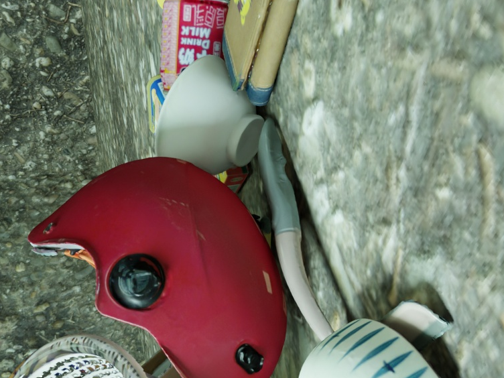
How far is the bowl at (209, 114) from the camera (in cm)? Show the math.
Edge pixels: (210, 54), (211, 174)
Real span ≈ 11.1 cm
Apparent span = √((211 − 210)² + (174 − 54)²) = 120 px
Focal length ≈ 610 px
Depth = focal length × real span / apparent span = 610 × 11.1 / 120 = 56.4 cm
